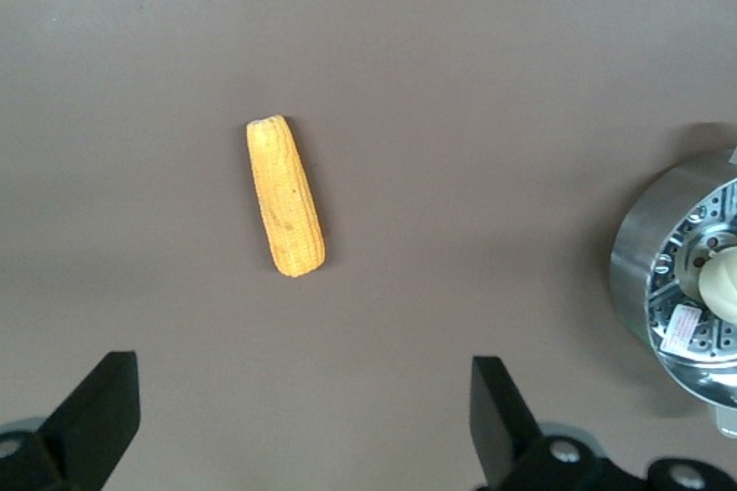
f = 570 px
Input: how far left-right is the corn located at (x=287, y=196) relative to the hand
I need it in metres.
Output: left 0.041m
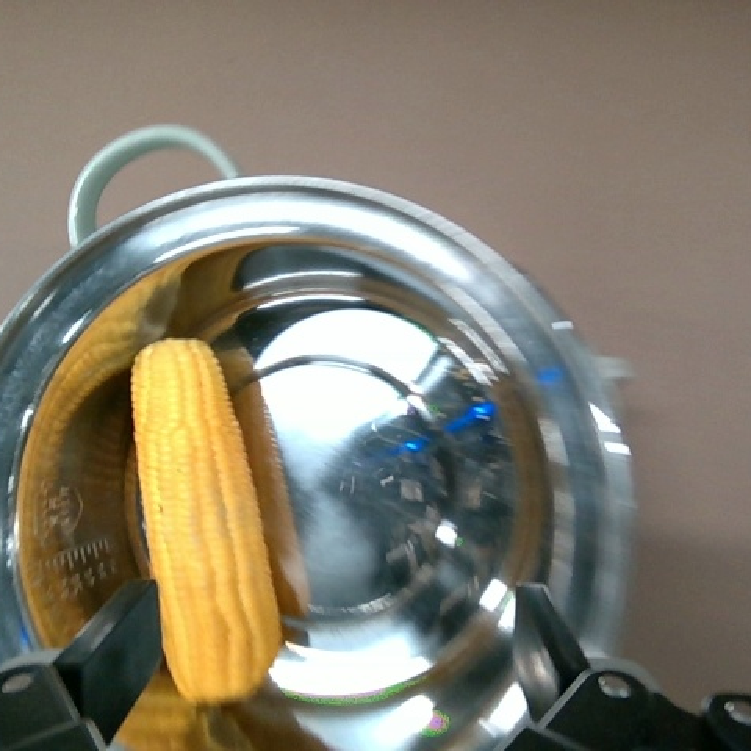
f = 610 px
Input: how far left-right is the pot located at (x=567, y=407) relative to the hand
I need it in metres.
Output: right 0.073m
